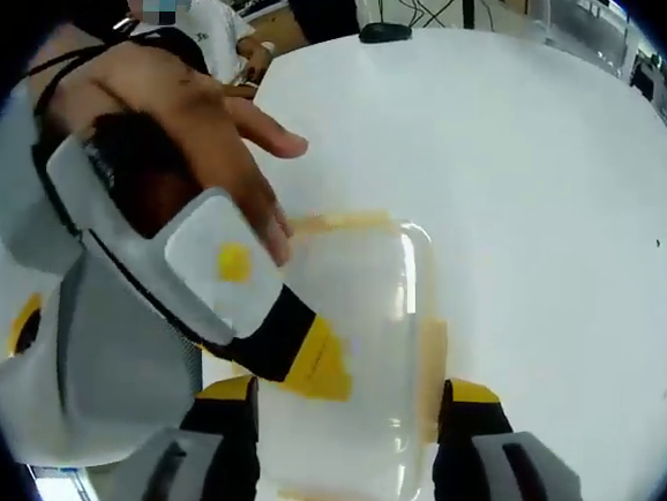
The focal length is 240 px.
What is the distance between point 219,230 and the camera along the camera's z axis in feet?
0.157

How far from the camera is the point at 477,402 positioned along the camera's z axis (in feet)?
0.211

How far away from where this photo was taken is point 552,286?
14.3cm

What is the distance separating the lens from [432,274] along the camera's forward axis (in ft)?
0.599

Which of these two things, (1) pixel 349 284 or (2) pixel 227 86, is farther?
(2) pixel 227 86

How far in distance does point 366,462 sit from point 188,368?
227mm

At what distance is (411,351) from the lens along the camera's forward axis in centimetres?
16.8

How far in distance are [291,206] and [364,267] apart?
0.332 ft

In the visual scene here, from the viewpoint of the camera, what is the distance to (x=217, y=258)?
1.81 inches

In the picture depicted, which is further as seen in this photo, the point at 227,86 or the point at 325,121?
the point at 227,86

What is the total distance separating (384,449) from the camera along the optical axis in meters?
0.146

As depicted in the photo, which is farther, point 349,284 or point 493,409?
point 349,284

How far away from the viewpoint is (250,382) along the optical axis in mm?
92

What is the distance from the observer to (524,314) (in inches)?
5.78

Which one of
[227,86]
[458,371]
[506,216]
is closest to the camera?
[458,371]

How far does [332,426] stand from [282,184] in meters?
0.246

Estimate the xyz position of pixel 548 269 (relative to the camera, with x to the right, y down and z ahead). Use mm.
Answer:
(186, 14, 149)

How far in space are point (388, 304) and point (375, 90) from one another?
0.272 m

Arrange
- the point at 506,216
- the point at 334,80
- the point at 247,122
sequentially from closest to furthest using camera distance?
the point at 247,122 < the point at 506,216 < the point at 334,80

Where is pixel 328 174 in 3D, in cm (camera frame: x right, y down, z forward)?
(-0.6, -7.8, 24.3)

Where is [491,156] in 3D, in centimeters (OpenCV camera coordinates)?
(15.9, -9.8, 19.6)

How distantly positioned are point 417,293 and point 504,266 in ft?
0.263

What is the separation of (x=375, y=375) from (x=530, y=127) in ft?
1.051
